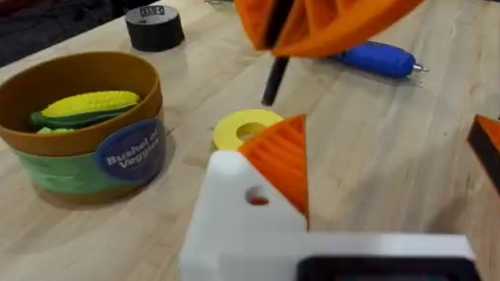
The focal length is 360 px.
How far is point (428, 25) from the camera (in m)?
0.732
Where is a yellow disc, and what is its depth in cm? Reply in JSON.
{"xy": [241, 124], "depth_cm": 42.5}
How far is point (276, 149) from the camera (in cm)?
13.7
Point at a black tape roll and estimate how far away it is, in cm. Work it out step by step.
Pixel: (153, 21)
Edge pixels: (130, 34), (180, 21)
Span in the image = √((180 − 130)² + (34 − 21)²) = 52 px
Physical span ≈ 8.2 cm
Depth = focal length × physical span ÷ span in the image = 360 × 8.2 ÷ 52 = 56.8 cm
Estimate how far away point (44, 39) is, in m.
2.539
